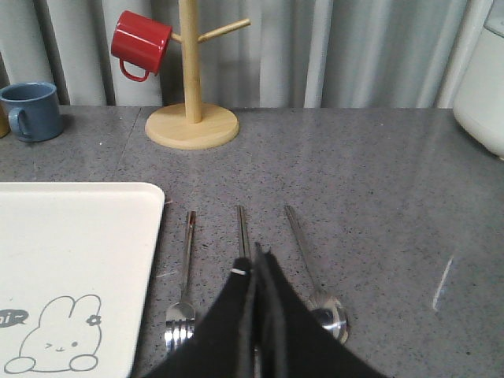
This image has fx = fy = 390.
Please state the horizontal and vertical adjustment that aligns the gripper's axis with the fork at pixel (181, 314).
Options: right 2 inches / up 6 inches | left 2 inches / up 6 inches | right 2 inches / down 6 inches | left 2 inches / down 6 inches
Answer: left 2 inches / down 6 inches
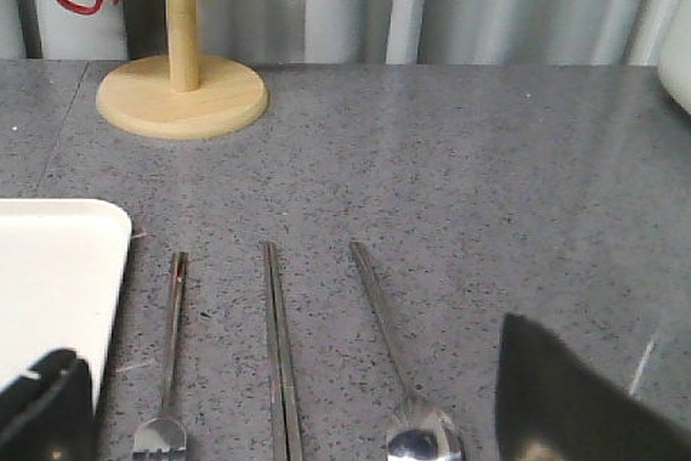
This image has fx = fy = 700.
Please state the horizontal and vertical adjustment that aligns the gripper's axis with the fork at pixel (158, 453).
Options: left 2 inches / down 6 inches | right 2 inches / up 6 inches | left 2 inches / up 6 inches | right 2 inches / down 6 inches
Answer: left 2 inches / down 6 inches
